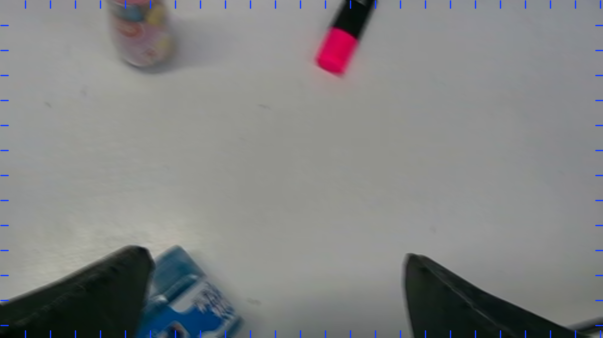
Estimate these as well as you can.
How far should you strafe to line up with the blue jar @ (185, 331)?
6.1 cm to the left.
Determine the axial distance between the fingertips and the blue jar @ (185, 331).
About 4.5 cm.
